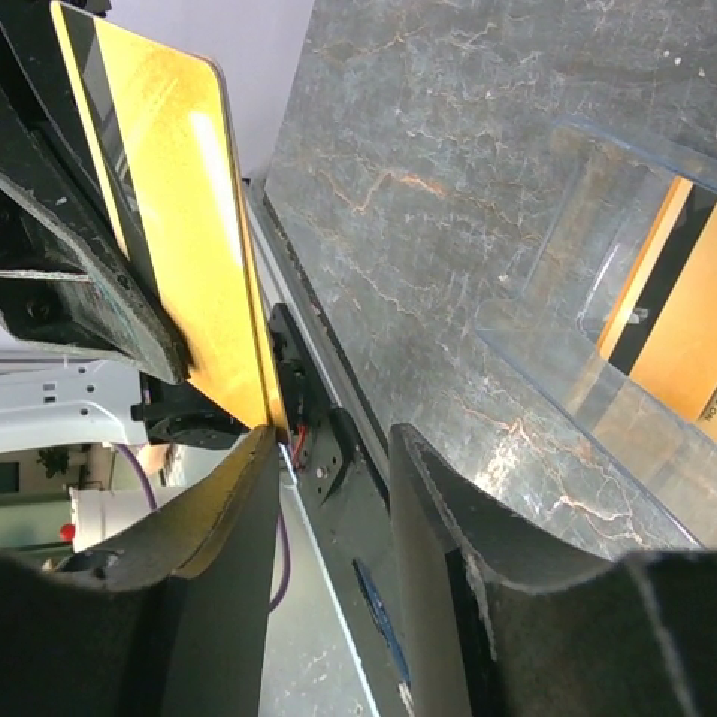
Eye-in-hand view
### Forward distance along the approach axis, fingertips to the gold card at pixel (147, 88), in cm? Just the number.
2.3

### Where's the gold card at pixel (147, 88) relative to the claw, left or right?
left

